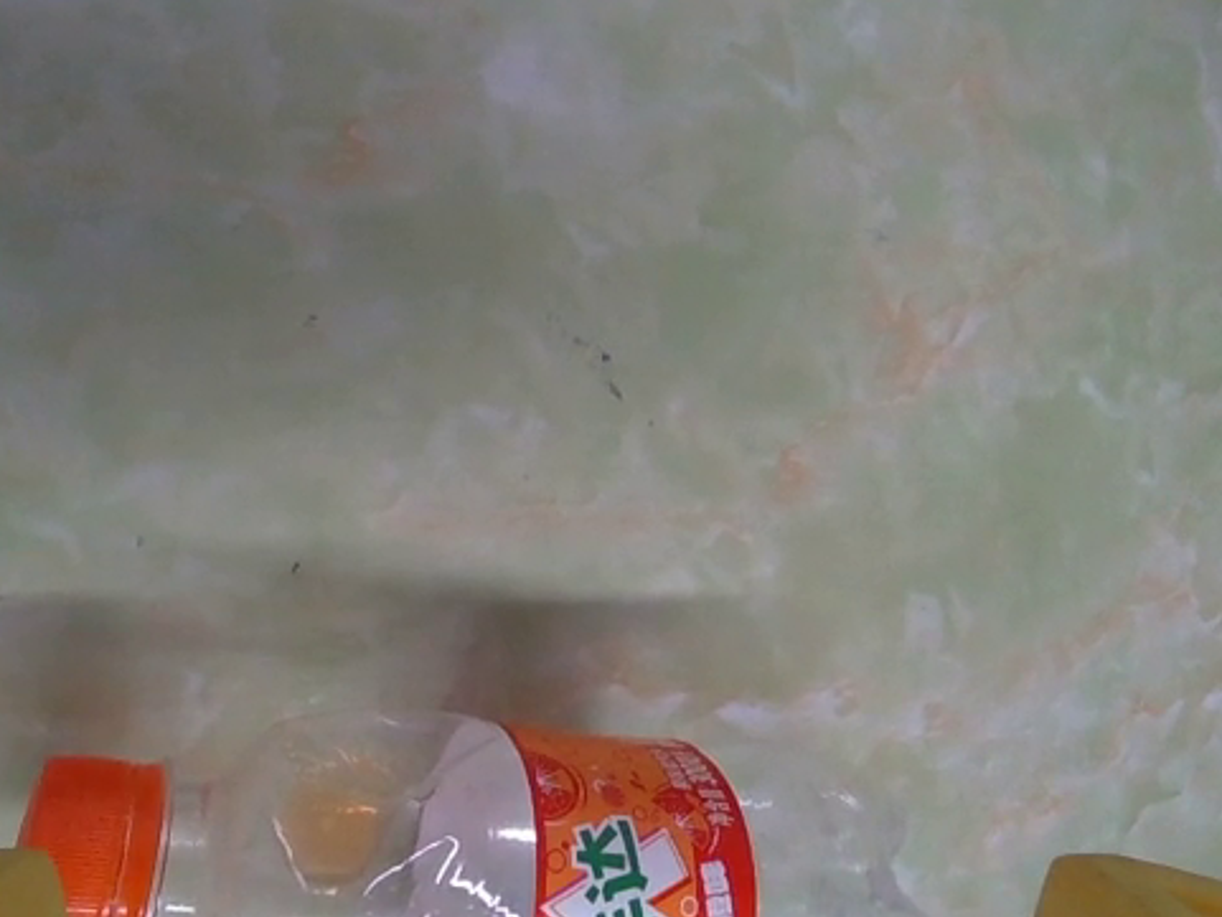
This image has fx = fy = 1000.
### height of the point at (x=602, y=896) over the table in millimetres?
58

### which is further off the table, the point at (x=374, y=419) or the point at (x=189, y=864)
point at (x=189, y=864)

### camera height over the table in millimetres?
193

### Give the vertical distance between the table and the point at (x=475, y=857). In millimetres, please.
52

